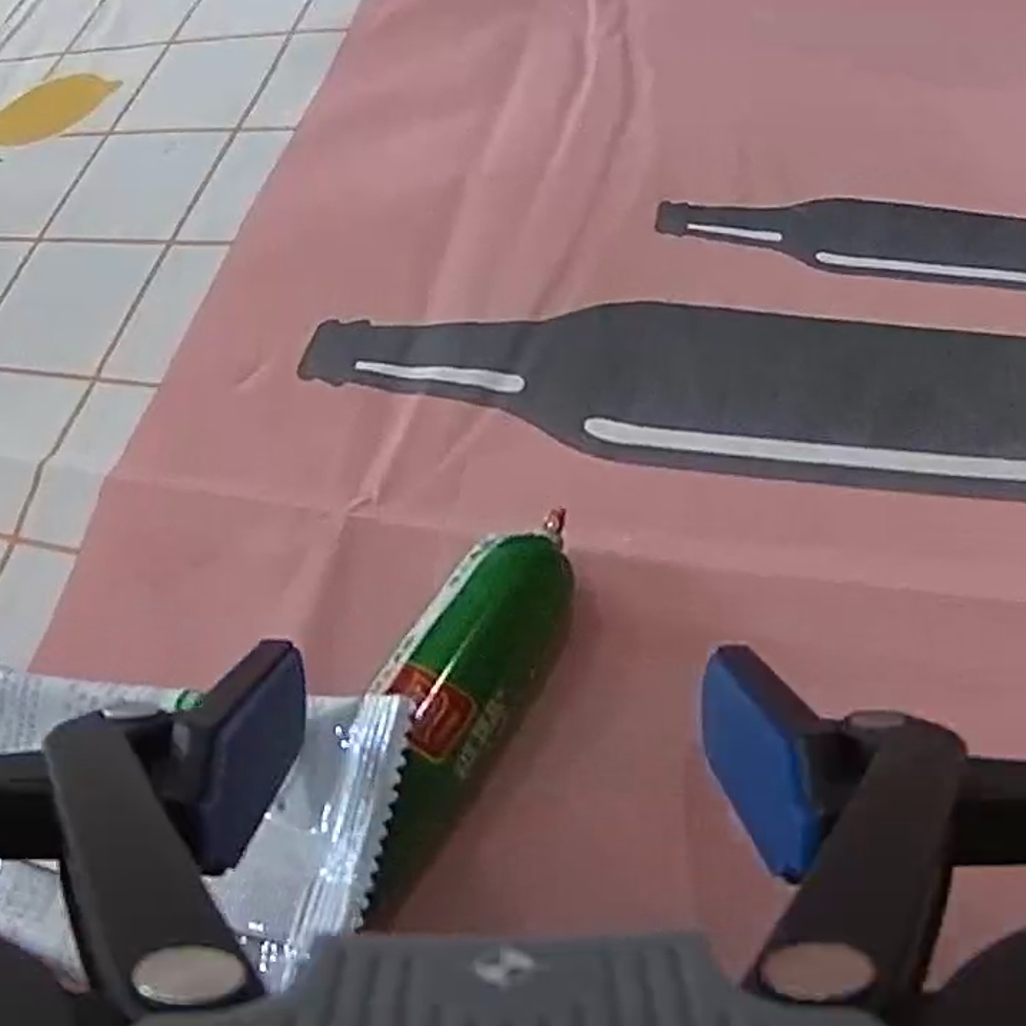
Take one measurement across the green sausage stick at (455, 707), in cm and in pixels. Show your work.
True size ~ 2.4 cm
Edge pixels: (386, 664), (505, 738)
Size in the image = sqrt((505 - 386)**2 + (738 - 664)**2) = 140 px
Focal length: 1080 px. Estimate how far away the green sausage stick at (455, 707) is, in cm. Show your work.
Distance from the camera = focal length * true size / size in the image = 1080 * 2.4 / 140 = 18.5 cm
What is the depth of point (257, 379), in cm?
24.7
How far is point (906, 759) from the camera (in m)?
0.085
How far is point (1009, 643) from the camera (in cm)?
17.9
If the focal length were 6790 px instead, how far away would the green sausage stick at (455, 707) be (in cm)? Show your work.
Distance from the camera = focal length * true size / size in the image = 6790 * 2.4 / 140 = 116.4 cm
